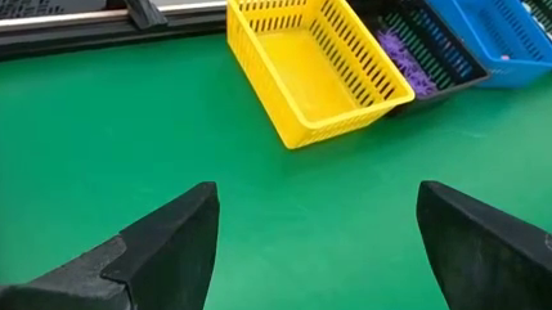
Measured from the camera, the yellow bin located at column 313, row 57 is 39.1 cm away.
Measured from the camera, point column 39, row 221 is 25.3 cm away.
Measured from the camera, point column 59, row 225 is 25.6 cm away.
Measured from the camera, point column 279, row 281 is 28.1 cm away.
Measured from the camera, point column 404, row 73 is 41.2 cm away.
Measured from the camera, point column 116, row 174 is 28.3 cm away.
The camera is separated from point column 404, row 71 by 41.3 cm.
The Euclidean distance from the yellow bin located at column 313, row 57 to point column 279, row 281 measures 21.0 cm.
